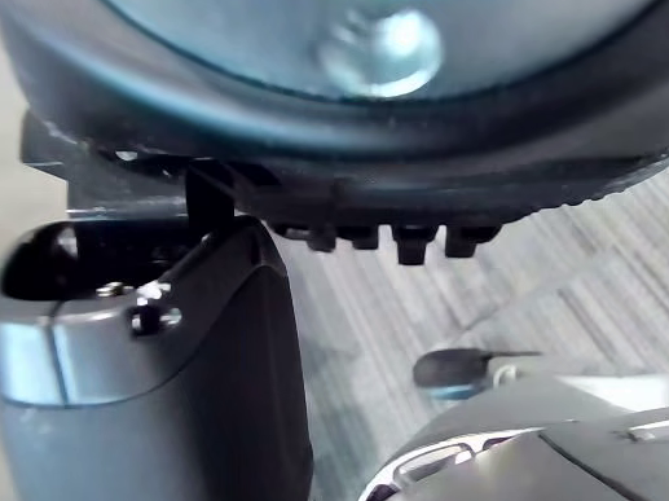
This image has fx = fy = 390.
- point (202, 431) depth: 4.8 cm
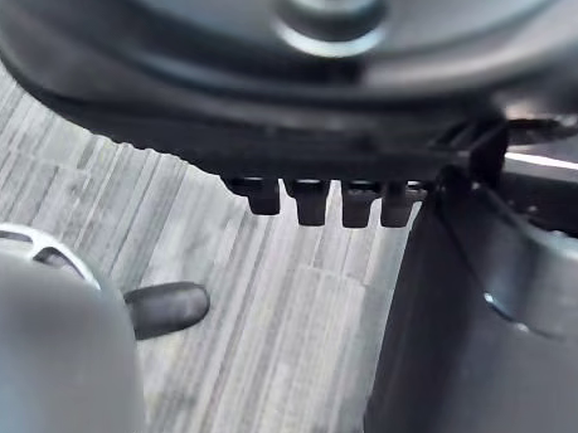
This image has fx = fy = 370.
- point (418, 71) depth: 4.7 cm
